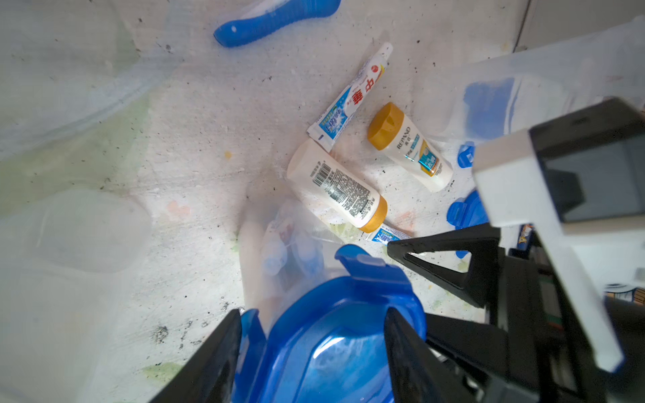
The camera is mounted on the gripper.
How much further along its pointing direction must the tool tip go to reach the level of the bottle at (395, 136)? 16 cm.
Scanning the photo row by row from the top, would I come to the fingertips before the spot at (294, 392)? Yes.
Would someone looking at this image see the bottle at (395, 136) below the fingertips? No.
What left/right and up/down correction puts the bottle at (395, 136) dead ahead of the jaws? Right by 8 cm and up by 4 cm.
